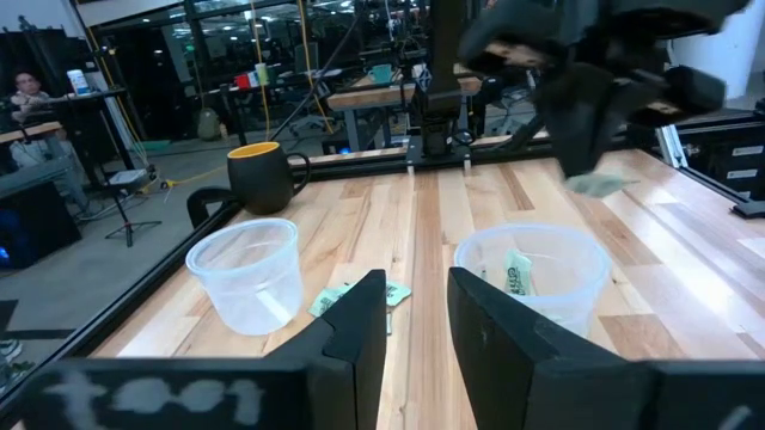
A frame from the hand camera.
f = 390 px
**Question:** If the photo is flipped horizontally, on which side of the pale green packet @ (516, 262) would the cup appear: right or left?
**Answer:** Right

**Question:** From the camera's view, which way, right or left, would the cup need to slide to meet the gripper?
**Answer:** Right

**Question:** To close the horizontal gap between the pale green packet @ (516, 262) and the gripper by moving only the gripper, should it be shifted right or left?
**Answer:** Right

